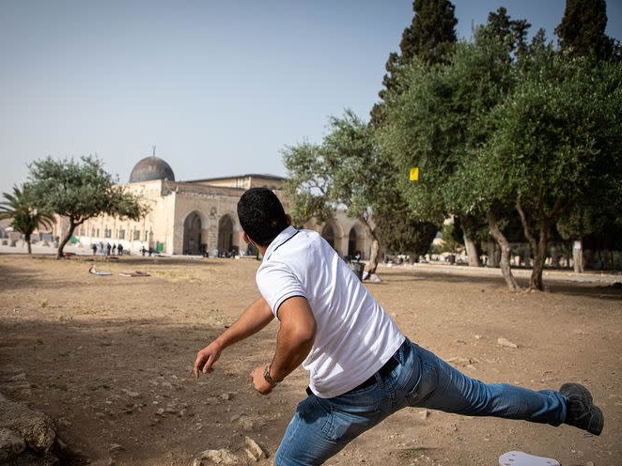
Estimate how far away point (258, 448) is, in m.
3.359
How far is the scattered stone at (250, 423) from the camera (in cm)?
386.3
